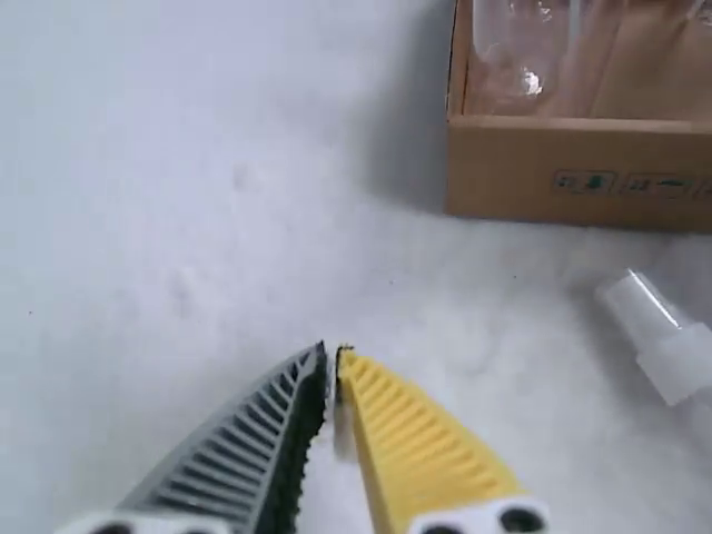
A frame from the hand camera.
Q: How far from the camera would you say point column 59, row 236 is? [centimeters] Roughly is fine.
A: Roughly 22 centimeters.
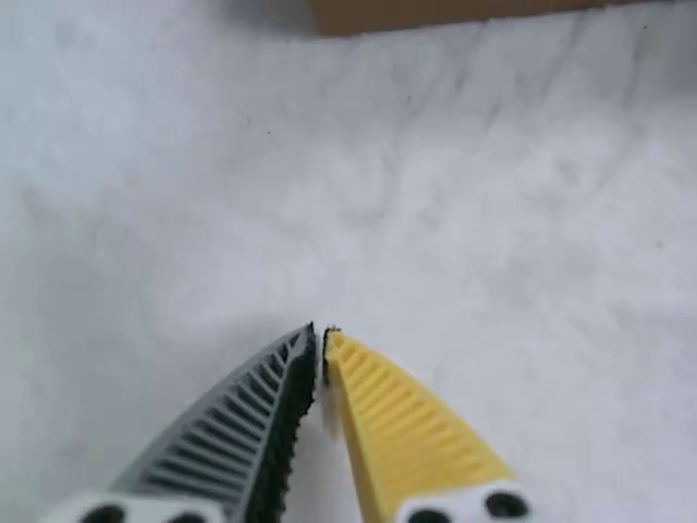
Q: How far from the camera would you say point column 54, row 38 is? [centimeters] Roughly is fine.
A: Roughly 18 centimeters.
